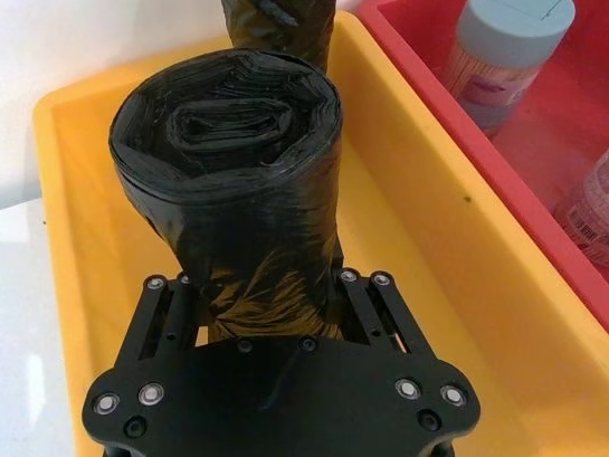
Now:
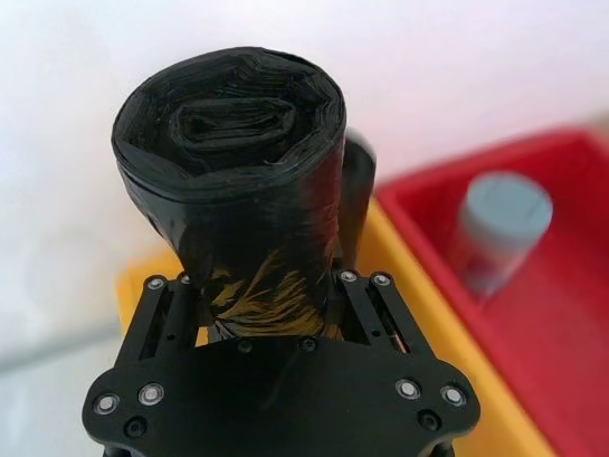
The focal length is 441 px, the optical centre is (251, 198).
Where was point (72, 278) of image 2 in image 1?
out of view
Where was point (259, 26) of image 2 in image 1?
out of view
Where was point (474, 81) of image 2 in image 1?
out of view
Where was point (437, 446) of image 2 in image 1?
on the gripper
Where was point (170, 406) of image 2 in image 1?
on the gripper
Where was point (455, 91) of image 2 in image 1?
out of view
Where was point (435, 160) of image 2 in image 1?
out of view
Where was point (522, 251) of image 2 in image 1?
[534, 65]
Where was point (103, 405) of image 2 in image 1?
on the gripper
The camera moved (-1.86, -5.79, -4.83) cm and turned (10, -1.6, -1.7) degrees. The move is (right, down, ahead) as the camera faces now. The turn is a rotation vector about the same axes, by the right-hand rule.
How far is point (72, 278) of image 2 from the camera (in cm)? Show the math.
Match in image 1: out of view, so can't triangulate
Estimated depth: about 28.4 cm
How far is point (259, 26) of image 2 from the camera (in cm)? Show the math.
Match in image 1: out of view, so can't triangulate
Estimated depth: about 19.1 cm
